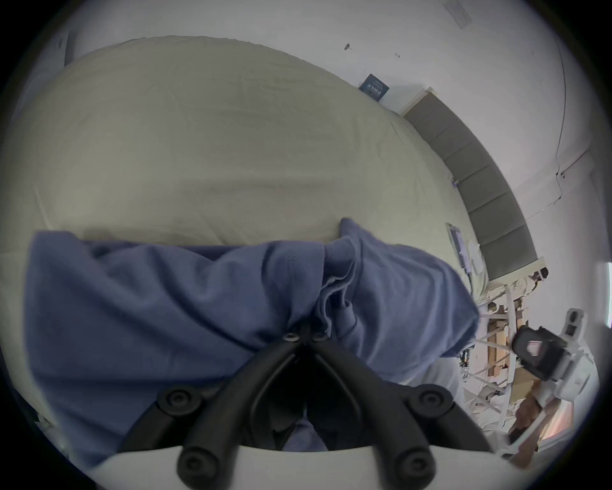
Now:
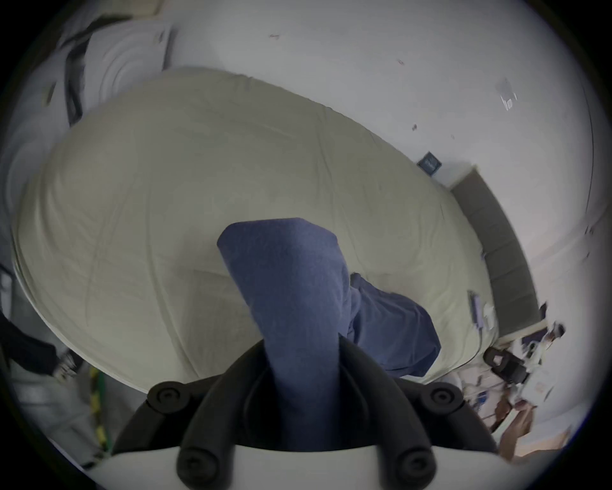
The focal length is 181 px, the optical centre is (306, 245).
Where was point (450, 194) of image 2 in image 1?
[404, 120]
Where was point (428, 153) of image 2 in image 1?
[371, 76]
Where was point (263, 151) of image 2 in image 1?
out of view
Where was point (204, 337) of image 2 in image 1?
out of view
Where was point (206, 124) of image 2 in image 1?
out of view
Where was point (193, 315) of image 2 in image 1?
out of view
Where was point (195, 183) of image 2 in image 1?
out of view
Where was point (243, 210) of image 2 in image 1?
out of view
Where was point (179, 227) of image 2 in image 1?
out of view
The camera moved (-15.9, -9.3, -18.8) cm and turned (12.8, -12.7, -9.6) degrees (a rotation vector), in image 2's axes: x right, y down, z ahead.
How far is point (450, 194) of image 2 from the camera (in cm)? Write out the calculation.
In image 1: (404, 120)
Lens distortion: too large to triangulate
Depth by eye ~ 99.3 cm
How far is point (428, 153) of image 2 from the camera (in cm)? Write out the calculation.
In image 1: (371, 76)
Lens distortion: too large to triangulate
Depth by eye ~ 99.0 cm
